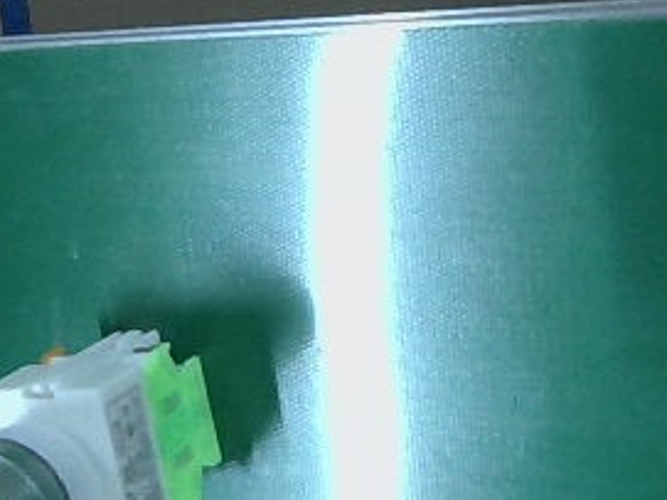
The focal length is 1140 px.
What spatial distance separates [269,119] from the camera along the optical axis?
22.0 cm

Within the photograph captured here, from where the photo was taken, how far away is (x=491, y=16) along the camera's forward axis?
0.199 m

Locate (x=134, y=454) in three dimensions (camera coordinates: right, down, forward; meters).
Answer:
(-0.038, 0.039, 0.220)

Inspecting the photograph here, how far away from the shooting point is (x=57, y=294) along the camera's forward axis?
25.6 cm

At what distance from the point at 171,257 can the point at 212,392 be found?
3.1 centimetres

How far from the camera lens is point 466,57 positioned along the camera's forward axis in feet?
0.658

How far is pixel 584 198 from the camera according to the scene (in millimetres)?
200

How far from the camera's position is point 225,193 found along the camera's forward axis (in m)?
0.230

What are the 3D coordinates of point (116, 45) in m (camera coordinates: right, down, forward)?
(-0.044, -0.042, 0.231)

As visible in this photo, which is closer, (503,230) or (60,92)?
(503,230)

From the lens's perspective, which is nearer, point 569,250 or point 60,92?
point 569,250

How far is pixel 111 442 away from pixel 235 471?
41 mm

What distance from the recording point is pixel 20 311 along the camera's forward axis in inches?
10.30

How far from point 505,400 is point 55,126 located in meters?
0.110

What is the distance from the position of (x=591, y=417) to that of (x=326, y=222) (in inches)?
2.44

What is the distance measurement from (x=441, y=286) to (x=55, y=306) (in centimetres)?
9.3

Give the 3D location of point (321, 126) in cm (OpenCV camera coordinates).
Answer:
(-0.2, -2.4, 21.6)

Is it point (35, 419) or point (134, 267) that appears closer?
point (35, 419)

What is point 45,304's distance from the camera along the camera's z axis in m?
0.258

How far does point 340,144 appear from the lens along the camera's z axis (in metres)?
0.216

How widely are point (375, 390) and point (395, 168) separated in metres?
0.046
